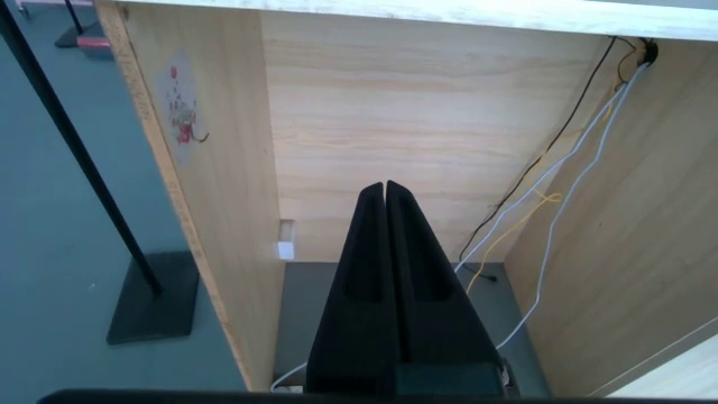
Input: Between point (181, 256) and point (270, 61), which is further from where the shot was taken?
Output: point (181, 256)
Input: What depth would a depth sensor at the camera report for point (284, 292), in inches? Round it. Number only.
Output: 44
Input: Next, the distance between point (44, 251) and point (140, 152). Answer in inches. Round it. Number only.
Output: 19
Input: How far is point (51, 175) from where the picture was taken, in inches? Round it. Number only.
Output: 52
